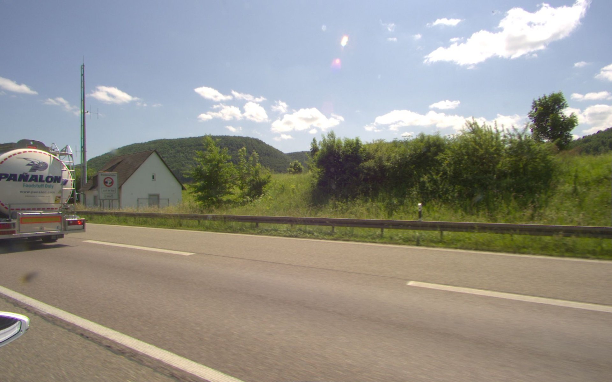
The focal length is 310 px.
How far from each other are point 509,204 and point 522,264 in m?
6.57

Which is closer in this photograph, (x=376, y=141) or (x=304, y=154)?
(x=376, y=141)

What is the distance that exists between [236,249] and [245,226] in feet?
17.0

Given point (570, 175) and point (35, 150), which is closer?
point (35, 150)

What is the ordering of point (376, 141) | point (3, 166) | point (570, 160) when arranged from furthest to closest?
point (376, 141), point (570, 160), point (3, 166)

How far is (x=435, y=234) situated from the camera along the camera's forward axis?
34.4 feet

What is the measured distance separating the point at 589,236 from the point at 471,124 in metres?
7.81

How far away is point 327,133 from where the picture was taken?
19054mm

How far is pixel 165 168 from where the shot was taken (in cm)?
3588

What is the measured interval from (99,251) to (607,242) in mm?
14237

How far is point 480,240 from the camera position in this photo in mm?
9468

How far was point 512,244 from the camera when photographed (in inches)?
356

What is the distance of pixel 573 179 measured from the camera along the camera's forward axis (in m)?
12.9

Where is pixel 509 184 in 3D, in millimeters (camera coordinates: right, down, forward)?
(8925, -536, 13726)

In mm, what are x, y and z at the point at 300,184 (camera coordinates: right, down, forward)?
(-408, -843, 22127)

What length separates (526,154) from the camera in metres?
13.5

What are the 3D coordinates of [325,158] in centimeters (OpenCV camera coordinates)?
(116, -223, 1911)

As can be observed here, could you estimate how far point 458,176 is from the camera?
1489 cm

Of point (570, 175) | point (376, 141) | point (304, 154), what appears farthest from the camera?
point (304, 154)

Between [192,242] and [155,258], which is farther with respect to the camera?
[192,242]

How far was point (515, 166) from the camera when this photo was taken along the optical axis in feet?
48.3

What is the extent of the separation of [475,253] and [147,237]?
1177cm

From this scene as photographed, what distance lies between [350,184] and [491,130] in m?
7.39
